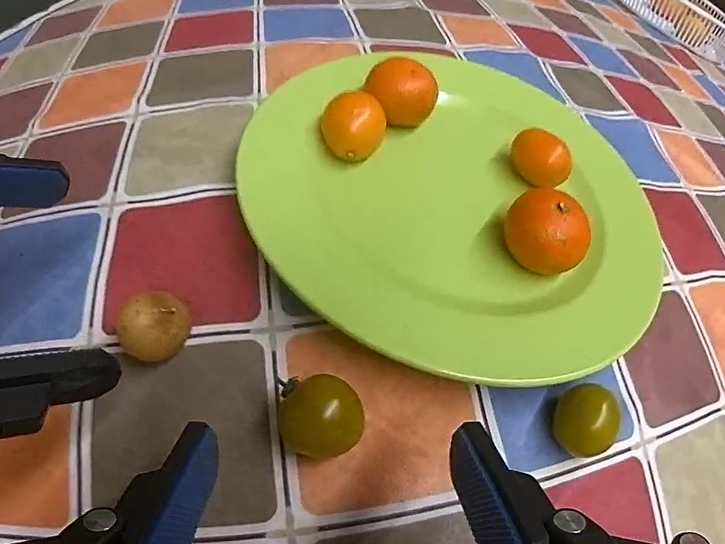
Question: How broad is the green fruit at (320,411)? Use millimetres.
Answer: Approximately 27mm.

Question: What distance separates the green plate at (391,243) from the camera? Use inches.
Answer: I'd say 7.8in.

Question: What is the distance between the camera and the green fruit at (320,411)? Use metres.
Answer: 0.139m, roughly.

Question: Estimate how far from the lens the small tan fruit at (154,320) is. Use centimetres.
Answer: Roughly 15.0cm from the viewpoint.

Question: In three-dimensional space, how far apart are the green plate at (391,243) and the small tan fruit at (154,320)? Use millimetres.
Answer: My estimate is 104mm.

